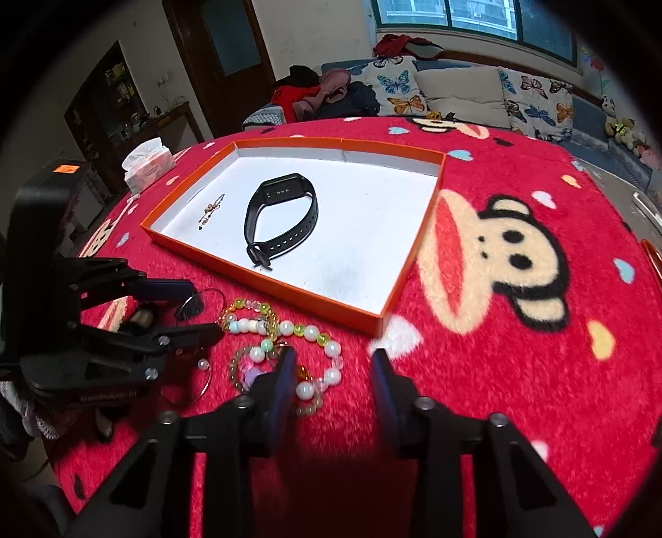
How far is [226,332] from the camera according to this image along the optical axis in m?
0.17

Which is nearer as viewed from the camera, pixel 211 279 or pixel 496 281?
pixel 496 281

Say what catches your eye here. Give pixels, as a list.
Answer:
- beaded bracelets (257,354)

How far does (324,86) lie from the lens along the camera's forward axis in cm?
118.3

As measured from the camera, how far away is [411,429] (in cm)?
7.0

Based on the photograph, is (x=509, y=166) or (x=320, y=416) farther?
(x=509, y=166)

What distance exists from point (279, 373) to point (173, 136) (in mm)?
3155

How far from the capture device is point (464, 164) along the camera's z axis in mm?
241

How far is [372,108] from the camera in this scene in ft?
3.68

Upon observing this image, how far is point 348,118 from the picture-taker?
385 mm

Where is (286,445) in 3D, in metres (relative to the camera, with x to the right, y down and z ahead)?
(-0.025, 0.088, 0.120)

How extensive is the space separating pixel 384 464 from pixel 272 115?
145.8cm

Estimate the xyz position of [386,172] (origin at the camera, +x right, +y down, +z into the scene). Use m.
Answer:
(0.058, -0.121, 0.248)

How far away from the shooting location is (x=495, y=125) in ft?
3.56

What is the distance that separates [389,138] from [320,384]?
1.049ft

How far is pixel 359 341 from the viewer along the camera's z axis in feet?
0.50

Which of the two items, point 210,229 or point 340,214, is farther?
point 210,229

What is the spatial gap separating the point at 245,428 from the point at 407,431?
0.164ft
